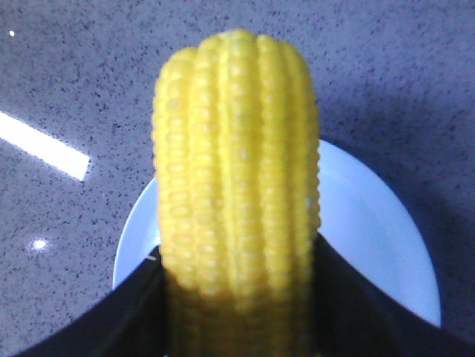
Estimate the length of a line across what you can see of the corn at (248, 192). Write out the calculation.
True size ≈ 4.4 cm
Endpoints: (159, 194), (316, 192)
Size in pixels = √((316 - 159)² + (194 - 192)²) = 157 px
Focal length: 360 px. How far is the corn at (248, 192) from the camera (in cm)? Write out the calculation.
Distance from the camera = focal length × true size / size in pixels = 360 × 4.4 / 157 = 10.1 cm
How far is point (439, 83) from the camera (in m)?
0.207
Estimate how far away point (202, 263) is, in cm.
9.3
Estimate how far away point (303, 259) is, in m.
0.098
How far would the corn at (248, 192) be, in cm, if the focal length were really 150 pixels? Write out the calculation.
Distance from the camera = focal length × true size / size in pixels = 150 × 4.4 / 157 = 4.2 cm
